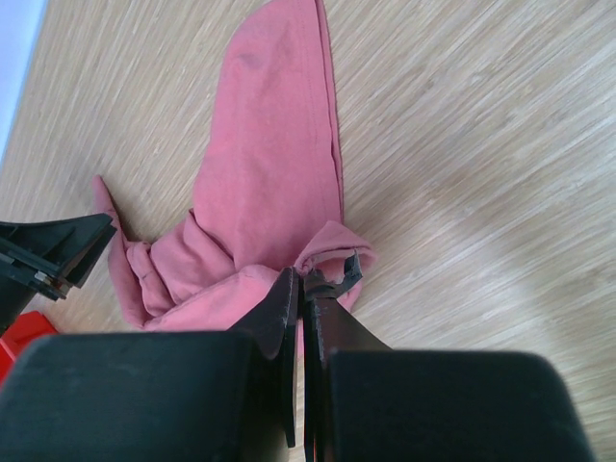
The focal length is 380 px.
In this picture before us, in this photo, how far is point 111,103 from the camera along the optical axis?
0.446m

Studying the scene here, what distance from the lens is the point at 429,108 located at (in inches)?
10.18

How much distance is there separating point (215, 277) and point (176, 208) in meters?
0.111

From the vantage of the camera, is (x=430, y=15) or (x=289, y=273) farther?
(x=430, y=15)

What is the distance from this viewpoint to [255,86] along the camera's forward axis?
1.034ft

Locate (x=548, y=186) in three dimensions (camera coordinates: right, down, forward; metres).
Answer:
(0.148, -0.027, 0.231)

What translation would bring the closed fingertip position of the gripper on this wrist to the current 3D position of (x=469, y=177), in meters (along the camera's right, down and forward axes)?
(0.111, -0.054, 0.105)

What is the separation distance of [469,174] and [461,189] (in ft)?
0.036

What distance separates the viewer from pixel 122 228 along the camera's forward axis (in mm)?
488

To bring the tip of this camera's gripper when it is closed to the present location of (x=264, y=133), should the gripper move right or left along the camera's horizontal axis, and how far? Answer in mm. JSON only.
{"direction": "left", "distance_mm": 36}

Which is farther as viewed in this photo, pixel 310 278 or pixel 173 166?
pixel 173 166

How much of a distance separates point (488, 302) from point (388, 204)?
100 mm

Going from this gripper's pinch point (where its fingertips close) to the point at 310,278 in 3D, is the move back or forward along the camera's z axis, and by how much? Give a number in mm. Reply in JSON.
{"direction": "back", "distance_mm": 20}

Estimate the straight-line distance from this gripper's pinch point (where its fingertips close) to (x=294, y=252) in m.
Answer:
0.182

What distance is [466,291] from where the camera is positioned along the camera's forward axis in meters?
0.272

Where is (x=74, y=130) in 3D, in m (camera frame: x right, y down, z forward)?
(-0.315, -0.135, 0.501)

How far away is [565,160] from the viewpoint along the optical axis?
0.224m

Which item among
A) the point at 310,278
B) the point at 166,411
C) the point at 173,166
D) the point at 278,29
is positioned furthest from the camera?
the point at 173,166

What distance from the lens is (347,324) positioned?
0.292 feet

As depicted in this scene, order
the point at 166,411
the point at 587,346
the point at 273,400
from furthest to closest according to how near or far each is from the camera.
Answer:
the point at 587,346 → the point at 273,400 → the point at 166,411

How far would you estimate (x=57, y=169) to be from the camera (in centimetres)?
54.7

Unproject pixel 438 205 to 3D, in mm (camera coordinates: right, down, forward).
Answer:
(92, -18, 270)

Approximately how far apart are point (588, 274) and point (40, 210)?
714 mm

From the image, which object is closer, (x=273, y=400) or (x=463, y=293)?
(x=273, y=400)

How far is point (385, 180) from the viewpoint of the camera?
11.28 inches

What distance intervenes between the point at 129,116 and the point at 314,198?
265 millimetres

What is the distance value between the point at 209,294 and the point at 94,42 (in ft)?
1.109
